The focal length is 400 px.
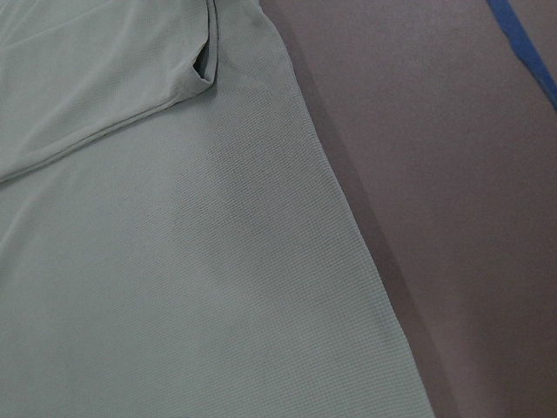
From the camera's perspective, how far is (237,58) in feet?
0.992

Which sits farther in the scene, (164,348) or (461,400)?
(164,348)

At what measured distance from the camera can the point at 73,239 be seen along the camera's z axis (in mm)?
341

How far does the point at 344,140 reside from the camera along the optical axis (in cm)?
25.8

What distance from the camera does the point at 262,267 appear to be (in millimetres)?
264

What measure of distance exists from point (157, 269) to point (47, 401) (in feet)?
0.486

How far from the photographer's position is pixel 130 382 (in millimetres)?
292

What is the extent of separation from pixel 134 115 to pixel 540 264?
11.84 inches

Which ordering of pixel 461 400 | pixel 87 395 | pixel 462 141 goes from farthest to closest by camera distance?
pixel 87 395 → pixel 462 141 → pixel 461 400

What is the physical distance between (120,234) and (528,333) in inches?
11.04

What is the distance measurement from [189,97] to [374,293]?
0.657ft

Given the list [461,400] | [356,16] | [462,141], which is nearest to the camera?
[461,400]

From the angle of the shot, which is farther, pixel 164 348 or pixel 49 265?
pixel 49 265

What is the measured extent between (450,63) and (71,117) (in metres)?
0.314

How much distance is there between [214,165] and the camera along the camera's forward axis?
0.294 m

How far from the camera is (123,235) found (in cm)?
31.9

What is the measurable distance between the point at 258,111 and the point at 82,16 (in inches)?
9.12

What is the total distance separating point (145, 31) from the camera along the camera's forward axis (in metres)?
0.343

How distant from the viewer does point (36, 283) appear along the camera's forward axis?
351mm

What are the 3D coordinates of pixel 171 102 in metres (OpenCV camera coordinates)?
(-0.084, -0.082, 0.315)

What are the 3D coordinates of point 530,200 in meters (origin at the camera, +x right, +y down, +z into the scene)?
(0.130, -0.004, 0.209)

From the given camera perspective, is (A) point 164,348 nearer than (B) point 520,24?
No

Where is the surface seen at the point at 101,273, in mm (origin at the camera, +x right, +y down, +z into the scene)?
(-142, 52, 322)
